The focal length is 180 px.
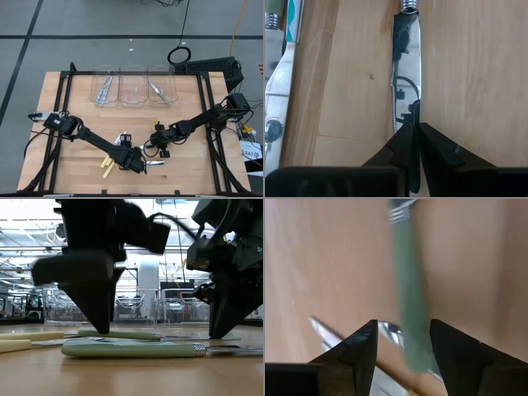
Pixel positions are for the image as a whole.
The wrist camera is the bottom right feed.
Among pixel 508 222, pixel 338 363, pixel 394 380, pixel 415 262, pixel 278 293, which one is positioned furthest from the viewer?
pixel 278 293

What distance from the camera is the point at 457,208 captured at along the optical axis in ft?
0.319

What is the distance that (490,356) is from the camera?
63 mm

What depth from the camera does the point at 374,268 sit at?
0.404 feet

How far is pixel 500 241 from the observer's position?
9.3 cm

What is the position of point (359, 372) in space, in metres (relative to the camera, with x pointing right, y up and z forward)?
(-0.014, -0.027, 0.064)

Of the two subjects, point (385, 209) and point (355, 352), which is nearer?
point (355, 352)

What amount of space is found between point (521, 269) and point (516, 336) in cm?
3.6

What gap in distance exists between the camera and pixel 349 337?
0.079 m

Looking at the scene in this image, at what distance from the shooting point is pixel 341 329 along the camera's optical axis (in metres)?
0.147

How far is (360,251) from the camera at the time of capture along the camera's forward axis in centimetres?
12.5

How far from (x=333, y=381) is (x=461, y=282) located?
0.284ft

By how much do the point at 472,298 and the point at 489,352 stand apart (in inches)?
1.70

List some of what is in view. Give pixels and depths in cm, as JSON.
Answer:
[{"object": "green handle", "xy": [407, 297], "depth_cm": 11.8}]

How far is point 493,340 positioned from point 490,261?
45mm

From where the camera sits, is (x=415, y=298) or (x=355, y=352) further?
(x=415, y=298)

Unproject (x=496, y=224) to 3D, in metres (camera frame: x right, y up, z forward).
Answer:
(0.051, 0.037, 0.092)

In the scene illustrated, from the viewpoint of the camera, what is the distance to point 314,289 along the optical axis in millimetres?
148
